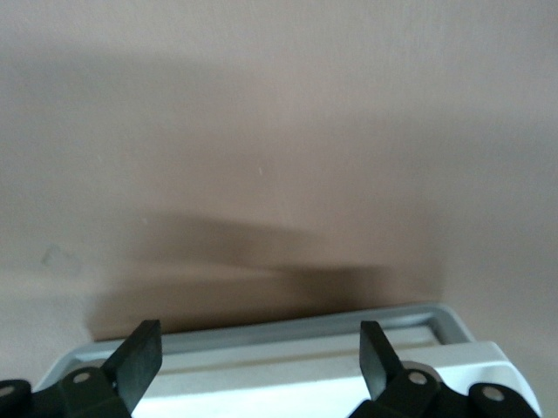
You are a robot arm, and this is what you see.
(1) How far from the camera would you say the point located at (306, 335) is, in mm? A rough figure will do. Number only.
Solution: 237
(2) Estimate depth: the point at (192, 158). In mm, please. A rough figure will do. Number only.
Solution: 195
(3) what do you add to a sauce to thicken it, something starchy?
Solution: Cornstarch slurry
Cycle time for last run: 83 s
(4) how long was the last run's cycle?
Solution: 83 s
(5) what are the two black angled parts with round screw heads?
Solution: They're the fingers of the gripper.
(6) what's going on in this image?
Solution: Two black gripper fingers are in front of a white object with a grey rim, against a plain beige surface with soft shadows on it.
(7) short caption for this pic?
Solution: Gripper over a white object
